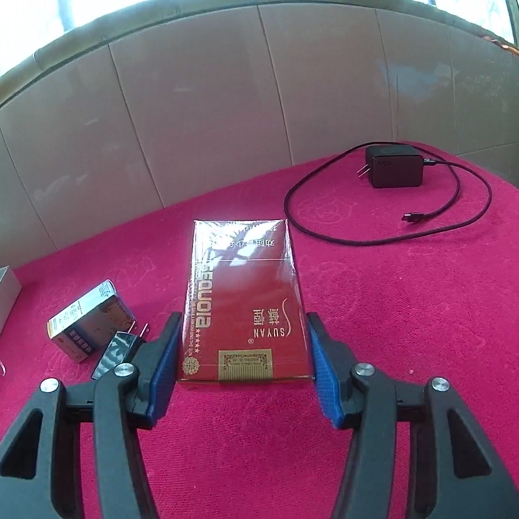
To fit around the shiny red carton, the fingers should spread 5 cm.
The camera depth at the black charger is 26 cm.
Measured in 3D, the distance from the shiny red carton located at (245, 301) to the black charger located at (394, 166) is 25 cm.
